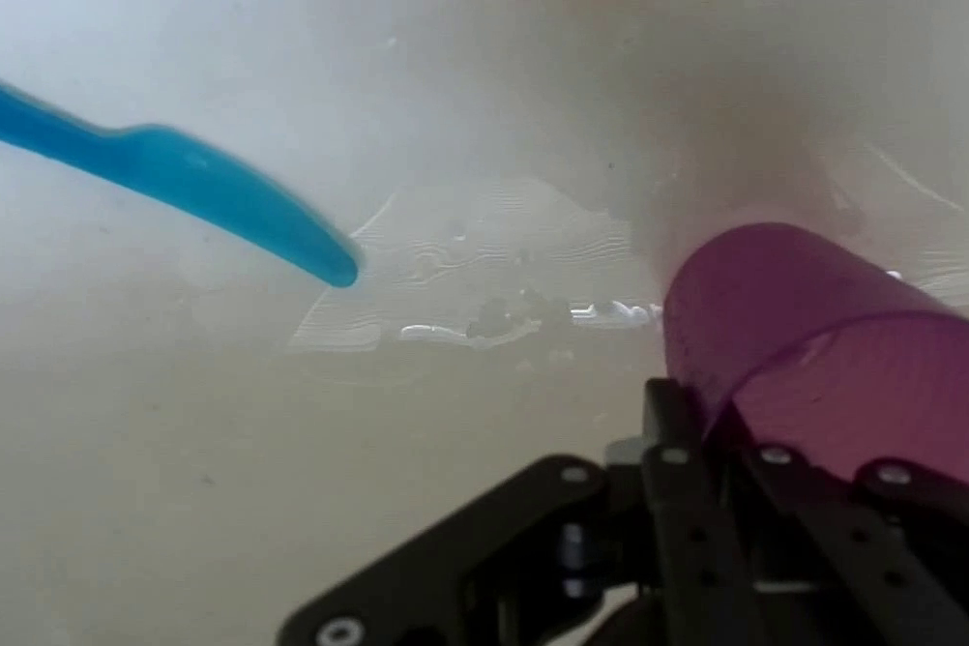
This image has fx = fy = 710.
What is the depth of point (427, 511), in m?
0.28
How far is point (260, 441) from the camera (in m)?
0.27
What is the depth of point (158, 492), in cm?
28.1
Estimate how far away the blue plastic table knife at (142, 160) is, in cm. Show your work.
Real size ≈ 2.2 cm
Opposite edges: (130, 190), (157, 124)
Apparent size = sqrt((157 - 130)^2 + (190 - 124)^2) = 71 px
Distance from the camera = focal length * real size / apparent size = 710 * 2.2 / 71 = 22.0 cm
